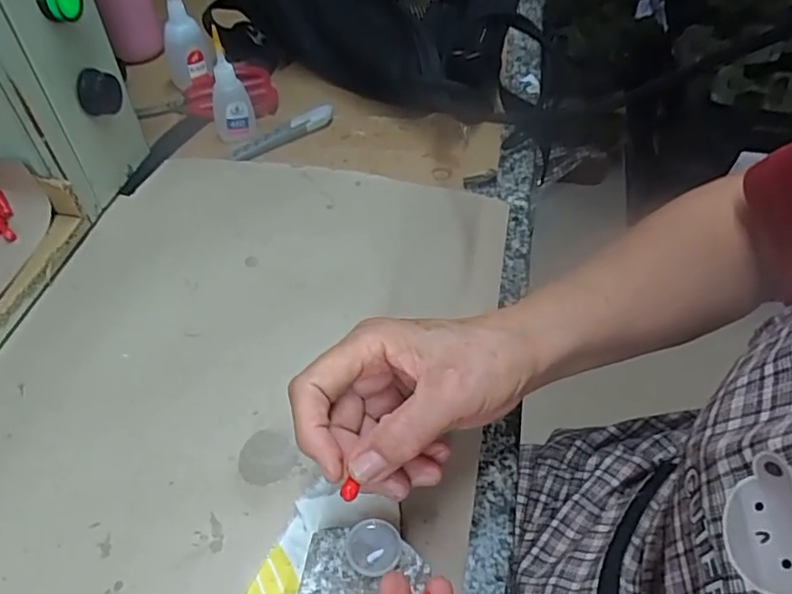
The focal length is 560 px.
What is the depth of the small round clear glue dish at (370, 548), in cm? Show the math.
Edges: (374, 518), (374, 578)
True size ≈ 2.9 cm
Size in the image = 578 − 518 = 60 px
Depth = focal length × true size ÷ size in the image = 560 × 2.9 ÷ 60 = 27.1 cm
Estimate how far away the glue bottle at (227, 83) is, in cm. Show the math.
Edges: (214, 26), (230, 143)
True size ≈ 10.0 cm
Size in the image = √((230 − 214)² + (143 − 26)²) = 118 px
Depth = focal length × true size ÷ size in the image = 560 × 10.0 ÷ 118 = 47.5 cm
